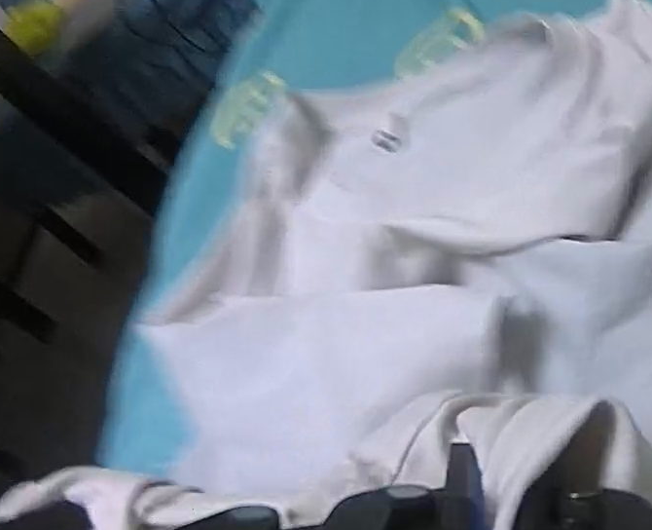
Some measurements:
<question>Is the spot at pixel (395, 63) located more distant from the camera compared to the spot at pixel (485, 324)?
A) No
B) Yes</question>
<answer>B)</answer>
<question>Which object lies further away from the lens, the spot at pixel (47, 352) or the spot at pixel (460, 311)?
A) the spot at pixel (47, 352)
B) the spot at pixel (460, 311)</question>
<answer>A)</answer>
<question>What's the depth to the spot at pixel (502, 62)?
A) 24.1 centimetres
B) 8.8 centimetres
C) 39.8 centimetres
D) 14.5 centimetres</question>
<answer>C)</answer>
<question>please estimate depth for the spot at pixel (637, 374)
A) 24.1 centimetres
B) 6.5 centimetres
C) 12.6 centimetres
D) 3.4 centimetres</question>
<answer>A)</answer>
<question>how far between the spot at pixel (460, 311) and the spot at pixel (47, 352)
A) 84.4 centimetres
B) 328.3 centimetres
C) 166.4 centimetres</question>
<answer>C)</answer>
<question>What's the camera depth reading for the spot at pixel (380, 371)?
A) 57.7 centimetres
B) 26.7 centimetres
C) 5.7 centimetres
D) 12.4 centimetres</question>
<answer>B)</answer>
